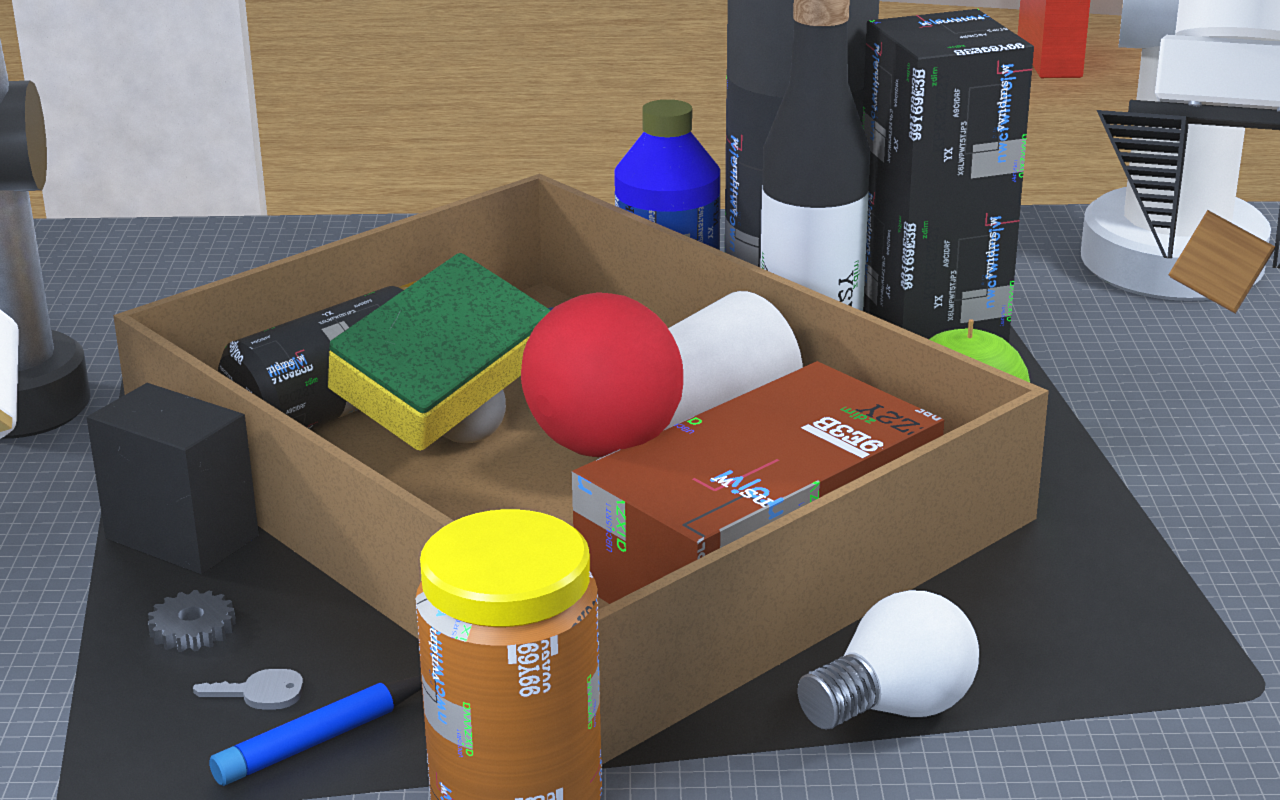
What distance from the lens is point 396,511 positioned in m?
0.939

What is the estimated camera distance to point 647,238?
3.975 ft

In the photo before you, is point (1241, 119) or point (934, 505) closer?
point (1241, 119)

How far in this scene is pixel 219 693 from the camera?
36.33 inches

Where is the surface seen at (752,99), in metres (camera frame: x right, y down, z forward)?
(0.065, -0.174, 1.178)

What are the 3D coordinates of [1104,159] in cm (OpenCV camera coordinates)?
(82.4, -42.7, 361.4)

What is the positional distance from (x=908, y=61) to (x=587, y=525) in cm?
32.6

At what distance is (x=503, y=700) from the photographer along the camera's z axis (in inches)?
31.07

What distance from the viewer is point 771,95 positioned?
1169mm

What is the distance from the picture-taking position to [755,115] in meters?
1.180

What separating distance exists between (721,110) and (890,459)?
292.1 centimetres

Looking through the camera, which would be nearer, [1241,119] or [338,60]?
[1241,119]

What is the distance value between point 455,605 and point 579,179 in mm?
2814

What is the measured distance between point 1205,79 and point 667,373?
294mm

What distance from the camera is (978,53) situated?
1103 millimetres

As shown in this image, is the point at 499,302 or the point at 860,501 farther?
the point at 499,302

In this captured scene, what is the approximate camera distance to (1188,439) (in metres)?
1.127
